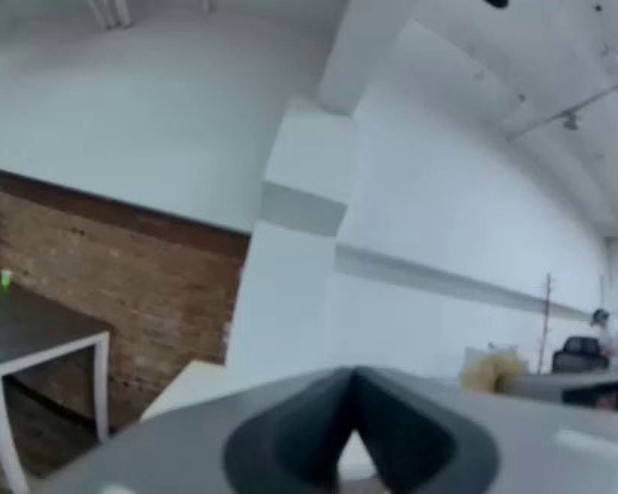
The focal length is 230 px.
Of the spot at pixel column 235, row 81 and the spot at pixel column 556, row 328, the one sitting further away is the spot at pixel column 556, row 328.
As the crow flies, the spot at pixel column 556, row 328 to the spot at pixel column 234, row 261 is 3.38 metres.
The distance from the camera to the spot at pixel column 261, row 70 is 1.35 metres.
